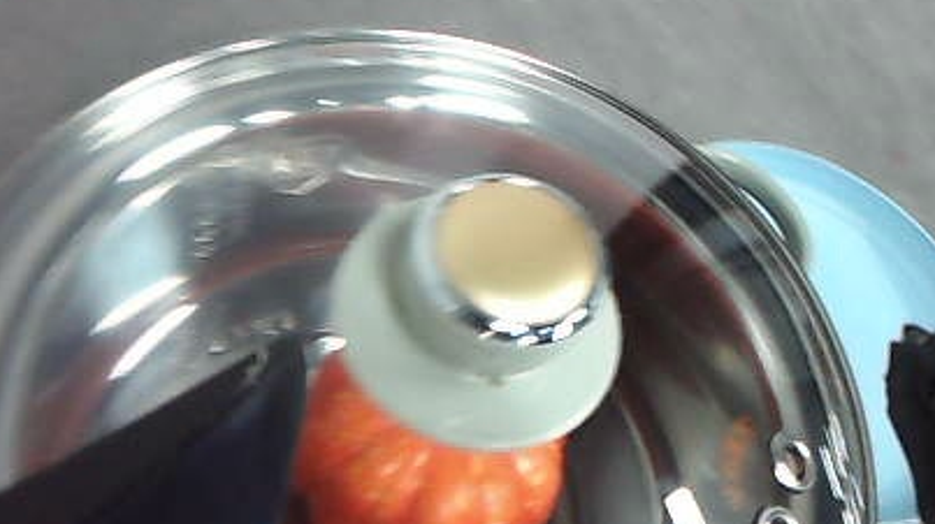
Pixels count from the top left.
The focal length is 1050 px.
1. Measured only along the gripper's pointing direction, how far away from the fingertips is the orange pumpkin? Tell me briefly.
11.0 centimetres more.
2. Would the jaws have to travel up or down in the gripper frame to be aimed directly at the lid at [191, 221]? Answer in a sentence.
In the tool frame, the vertical direction toward the lid at [191, 221] is down.
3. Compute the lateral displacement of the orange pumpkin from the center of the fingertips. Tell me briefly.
Close to 4.5 centimetres left.
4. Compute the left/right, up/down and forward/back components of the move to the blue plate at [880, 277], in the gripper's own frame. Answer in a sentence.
You'd move 14.6 centimetres right, 18.3 centimetres down and 37.9 centimetres forward.
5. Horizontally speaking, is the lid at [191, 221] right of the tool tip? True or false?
false
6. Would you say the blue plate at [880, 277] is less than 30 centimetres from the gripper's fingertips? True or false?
false
